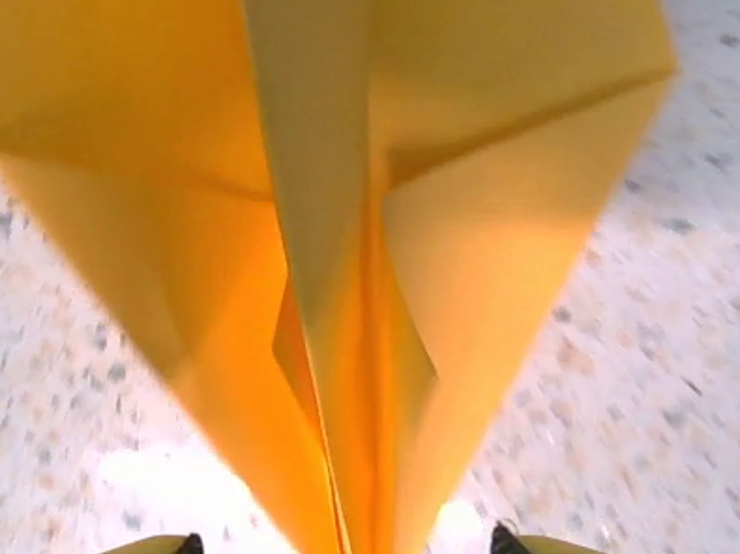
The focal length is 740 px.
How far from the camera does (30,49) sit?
9.3cm

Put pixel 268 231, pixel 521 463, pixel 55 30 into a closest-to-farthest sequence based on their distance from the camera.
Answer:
1. pixel 55 30
2. pixel 268 231
3. pixel 521 463

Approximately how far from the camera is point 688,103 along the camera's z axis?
130mm

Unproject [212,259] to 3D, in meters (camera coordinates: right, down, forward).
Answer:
(-0.025, -0.003, 0.117)

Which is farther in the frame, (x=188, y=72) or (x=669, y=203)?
(x=669, y=203)

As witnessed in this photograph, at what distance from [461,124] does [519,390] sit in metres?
0.054

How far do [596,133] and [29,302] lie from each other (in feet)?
0.364

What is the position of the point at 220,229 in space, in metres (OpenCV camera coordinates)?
(-0.024, -0.008, 0.116)

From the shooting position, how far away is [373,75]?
12.3cm

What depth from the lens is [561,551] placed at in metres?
0.083

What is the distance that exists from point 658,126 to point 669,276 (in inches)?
1.10

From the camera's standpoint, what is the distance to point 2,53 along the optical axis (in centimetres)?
9.1

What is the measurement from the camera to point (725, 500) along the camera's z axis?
0.153m

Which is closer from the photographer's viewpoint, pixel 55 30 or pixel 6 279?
pixel 55 30

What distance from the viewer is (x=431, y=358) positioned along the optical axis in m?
0.136

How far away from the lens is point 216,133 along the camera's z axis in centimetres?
11.1

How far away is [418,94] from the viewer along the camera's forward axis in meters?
0.125

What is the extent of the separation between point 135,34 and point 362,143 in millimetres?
37

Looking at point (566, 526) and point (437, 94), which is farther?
point (566, 526)

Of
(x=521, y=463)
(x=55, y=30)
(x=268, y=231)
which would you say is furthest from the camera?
(x=521, y=463)

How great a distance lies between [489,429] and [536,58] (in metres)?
0.071

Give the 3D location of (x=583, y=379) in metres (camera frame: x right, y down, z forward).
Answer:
(0.042, 0.020, 0.145)

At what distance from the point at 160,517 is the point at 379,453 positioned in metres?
0.054
